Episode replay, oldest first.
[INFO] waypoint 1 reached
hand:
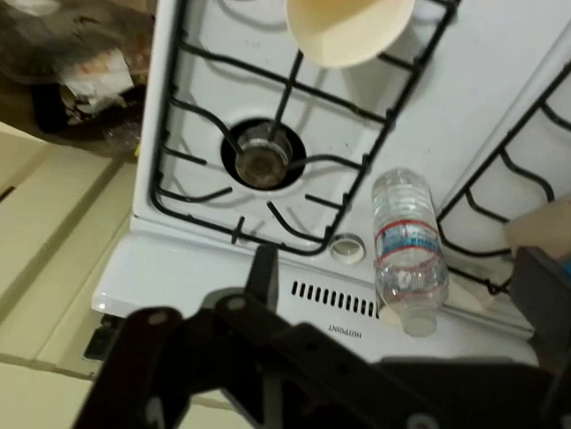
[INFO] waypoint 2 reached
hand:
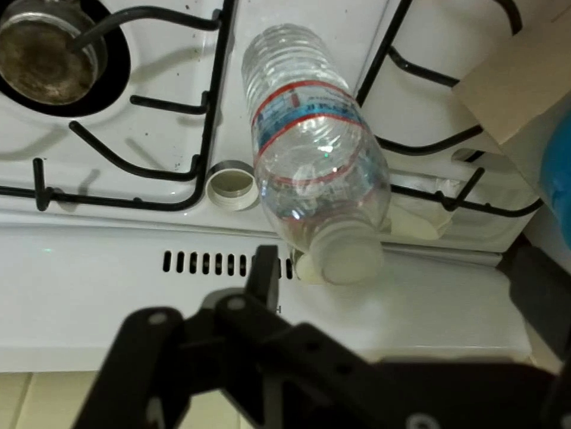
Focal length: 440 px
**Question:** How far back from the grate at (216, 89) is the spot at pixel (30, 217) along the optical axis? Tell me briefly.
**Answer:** Something like 5.3 cm.

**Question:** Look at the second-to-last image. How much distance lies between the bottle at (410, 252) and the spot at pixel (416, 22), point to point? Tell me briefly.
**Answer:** The distance is about 20.9 cm.

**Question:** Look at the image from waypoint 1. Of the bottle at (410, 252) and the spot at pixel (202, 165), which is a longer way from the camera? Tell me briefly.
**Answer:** The spot at pixel (202, 165) lies farther out.

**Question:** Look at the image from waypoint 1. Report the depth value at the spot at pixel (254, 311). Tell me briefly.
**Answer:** Depth: 11.2 cm.

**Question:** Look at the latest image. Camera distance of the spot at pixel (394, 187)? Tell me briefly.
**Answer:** That's 39.8 cm.

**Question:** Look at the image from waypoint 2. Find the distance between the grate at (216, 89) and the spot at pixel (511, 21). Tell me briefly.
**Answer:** Around 20.4 cm.

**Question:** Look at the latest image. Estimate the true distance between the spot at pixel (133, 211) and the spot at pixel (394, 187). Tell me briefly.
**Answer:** About 23.4 cm, straight-line.

